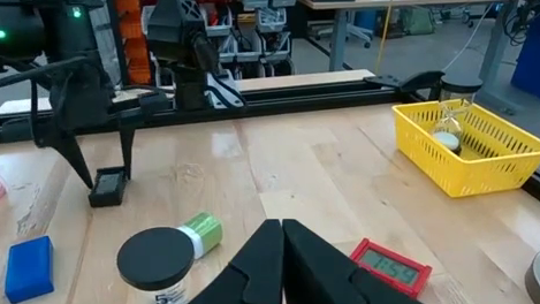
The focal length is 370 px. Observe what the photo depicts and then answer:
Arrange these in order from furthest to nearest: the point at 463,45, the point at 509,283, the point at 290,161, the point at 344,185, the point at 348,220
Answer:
1. the point at 463,45
2. the point at 290,161
3. the point at 344,185
4. the point at 348,220
5. the point at 509,283

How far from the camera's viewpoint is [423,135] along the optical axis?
458mm

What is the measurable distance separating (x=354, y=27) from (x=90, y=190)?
12.846ft

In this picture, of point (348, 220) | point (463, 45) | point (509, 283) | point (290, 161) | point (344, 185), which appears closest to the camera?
point (509, 283)

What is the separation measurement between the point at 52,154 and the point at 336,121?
1.421 feet

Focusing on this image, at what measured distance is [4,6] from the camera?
0.321 meters

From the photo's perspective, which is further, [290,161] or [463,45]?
[463,45]

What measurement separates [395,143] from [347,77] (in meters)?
0.252

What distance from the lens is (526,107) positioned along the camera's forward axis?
2.755 metres

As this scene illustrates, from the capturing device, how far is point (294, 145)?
1.778 ft

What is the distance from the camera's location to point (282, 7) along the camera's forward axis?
209.2 centimetres

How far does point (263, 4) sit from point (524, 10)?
1.764 m

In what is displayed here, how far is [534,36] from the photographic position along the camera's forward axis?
9.194 feet

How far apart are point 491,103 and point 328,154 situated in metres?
2.746

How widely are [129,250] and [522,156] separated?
15.99 inches

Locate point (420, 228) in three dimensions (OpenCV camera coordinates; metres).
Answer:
(0.154, 0.079, 0.391)

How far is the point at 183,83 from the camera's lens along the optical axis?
58.2 centimetres

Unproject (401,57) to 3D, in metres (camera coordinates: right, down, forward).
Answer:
(1.175, -0.851, 3.496)

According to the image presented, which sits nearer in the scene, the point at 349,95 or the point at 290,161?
the point at 290,161

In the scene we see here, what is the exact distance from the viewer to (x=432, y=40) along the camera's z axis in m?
3.991

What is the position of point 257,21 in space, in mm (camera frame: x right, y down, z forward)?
(-75, -723, 2111)

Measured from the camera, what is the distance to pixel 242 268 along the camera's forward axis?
7.2 centimetres

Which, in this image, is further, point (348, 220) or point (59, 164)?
point (59, 164)
